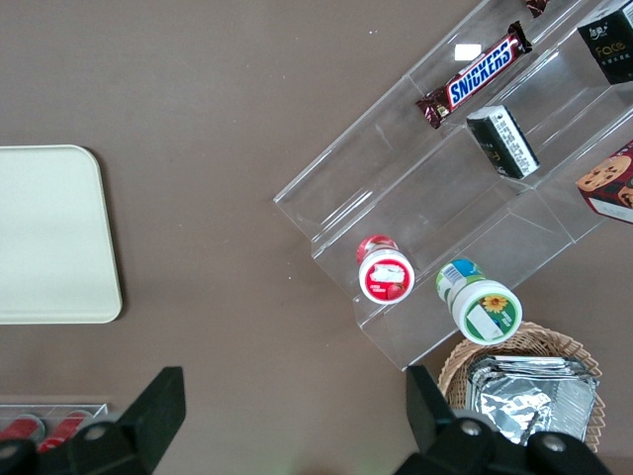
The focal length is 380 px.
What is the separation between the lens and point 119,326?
59.3 cm

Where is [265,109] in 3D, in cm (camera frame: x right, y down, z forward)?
(-7.4, -17.1, 50.5)

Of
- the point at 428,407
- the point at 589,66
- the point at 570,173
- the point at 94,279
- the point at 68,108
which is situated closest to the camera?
the point at 428,407

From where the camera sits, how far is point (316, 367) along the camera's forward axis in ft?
1.99

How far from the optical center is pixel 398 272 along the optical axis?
0.38 meters

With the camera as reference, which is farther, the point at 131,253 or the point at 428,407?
the point at 131,253

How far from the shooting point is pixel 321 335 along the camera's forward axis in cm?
59.0

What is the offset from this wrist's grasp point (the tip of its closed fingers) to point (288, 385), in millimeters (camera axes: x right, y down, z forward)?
(-43, 185, 459)

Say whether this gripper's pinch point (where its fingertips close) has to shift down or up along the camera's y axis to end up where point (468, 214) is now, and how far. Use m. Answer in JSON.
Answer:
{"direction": "up", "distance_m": 0.081}

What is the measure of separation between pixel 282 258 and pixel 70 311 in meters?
0.34

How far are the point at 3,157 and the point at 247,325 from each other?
0.42m

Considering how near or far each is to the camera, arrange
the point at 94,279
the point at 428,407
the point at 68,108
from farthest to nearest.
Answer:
the point at 94,279 > the point at 68,108 > the point at 428,407

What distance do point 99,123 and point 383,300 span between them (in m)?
0.44

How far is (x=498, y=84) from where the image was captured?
47.2 centimetres

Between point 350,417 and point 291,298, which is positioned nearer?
point 291,298

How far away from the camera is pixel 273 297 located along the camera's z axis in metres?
0.57

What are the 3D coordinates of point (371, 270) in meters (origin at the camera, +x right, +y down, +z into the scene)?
(0.050, 0.032, 0.378)

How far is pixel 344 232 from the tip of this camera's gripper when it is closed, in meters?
0.31

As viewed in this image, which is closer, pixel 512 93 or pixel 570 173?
pixel 570 173

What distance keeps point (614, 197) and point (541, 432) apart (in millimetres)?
314

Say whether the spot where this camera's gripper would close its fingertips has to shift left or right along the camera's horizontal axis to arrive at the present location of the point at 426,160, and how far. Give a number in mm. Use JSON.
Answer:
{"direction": "right", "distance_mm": 130}

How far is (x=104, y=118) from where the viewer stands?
513 millimetres

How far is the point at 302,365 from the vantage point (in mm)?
604

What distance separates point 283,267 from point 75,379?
1.314 ft

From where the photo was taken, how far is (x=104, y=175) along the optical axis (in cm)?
53.3

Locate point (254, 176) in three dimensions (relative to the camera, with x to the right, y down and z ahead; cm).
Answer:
(-9.2, -8.5, 52.9)

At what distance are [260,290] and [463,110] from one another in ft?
1.22
